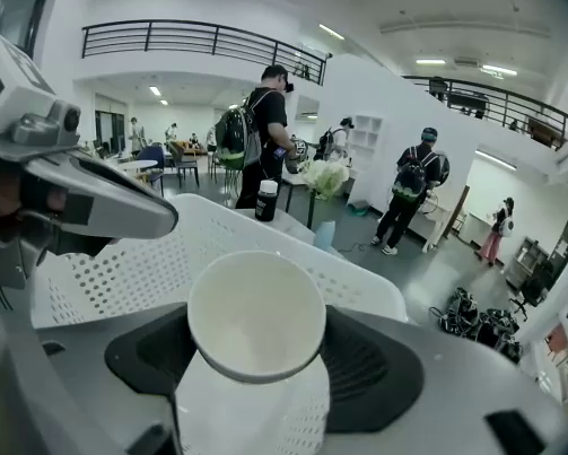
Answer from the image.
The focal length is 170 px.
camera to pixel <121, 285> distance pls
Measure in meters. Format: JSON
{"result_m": 0.193}
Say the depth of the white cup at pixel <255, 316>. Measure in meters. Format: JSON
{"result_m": 0.080}
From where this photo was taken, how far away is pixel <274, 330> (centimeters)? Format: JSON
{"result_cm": 7.4}
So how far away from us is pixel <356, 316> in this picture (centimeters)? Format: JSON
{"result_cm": 6.8}
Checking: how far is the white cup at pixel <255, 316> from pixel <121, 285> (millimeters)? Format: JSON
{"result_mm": 270}
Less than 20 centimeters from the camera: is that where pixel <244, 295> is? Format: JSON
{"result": true}
